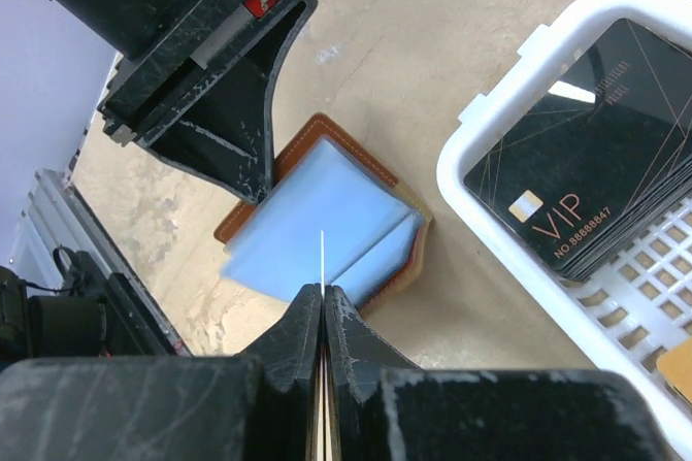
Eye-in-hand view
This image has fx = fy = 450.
[request] If the camera were rotated 180 degrees about its viewing axis, would the black card near (641, 107) appear to the right of the gripper?
[reply] no
[request] The white tray near (681, 277) would linger in the frame longest under a pan in which direction, left or right?
[reply] right
[request] If the gripper shifted slightly left, as seen from its camera, would its distance to the black card near (641, 107) become larger or smaller?
[reply] larger
[request] With pixel columns counted from the left edge, is the white tray near (681, 277)'s column minus the centre column positive or negative?
[reply] positive
